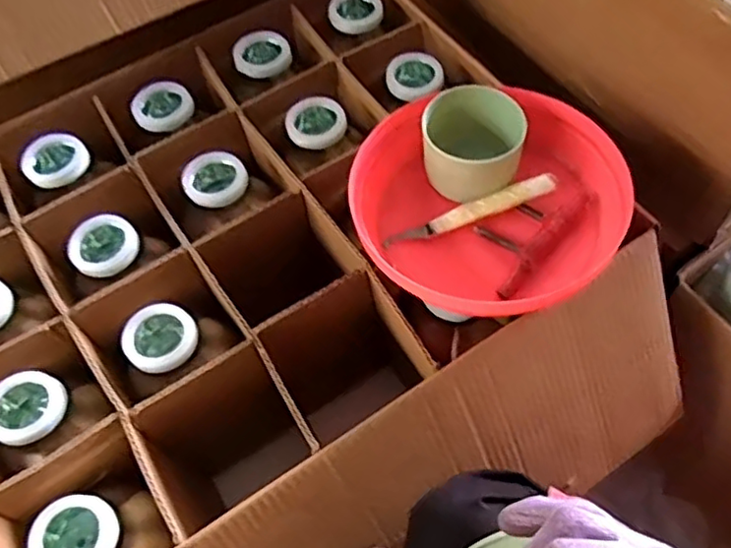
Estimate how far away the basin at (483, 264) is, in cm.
56.1
